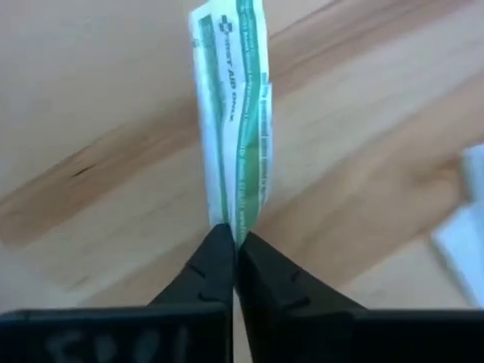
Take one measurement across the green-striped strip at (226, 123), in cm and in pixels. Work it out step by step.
Real size ≈ 2.2 cm
Edge pixels: (200, 126), (271, 120)
Apparent size = sqrt((271 - 200)^2 + (126 - 120)^2) = 71 px
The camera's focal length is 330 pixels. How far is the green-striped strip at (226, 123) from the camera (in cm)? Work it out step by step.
Depth = focal length * real size / apparent size = 330 * 2.2 / 71 = 10.2 cm
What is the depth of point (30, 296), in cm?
11.1
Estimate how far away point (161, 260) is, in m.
0.111
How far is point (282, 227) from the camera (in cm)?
11.2
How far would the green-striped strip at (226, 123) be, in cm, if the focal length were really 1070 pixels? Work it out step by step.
Depth = focal length * real size / apparent size = 1070 * 2.2 / 71 = 33.2 cm
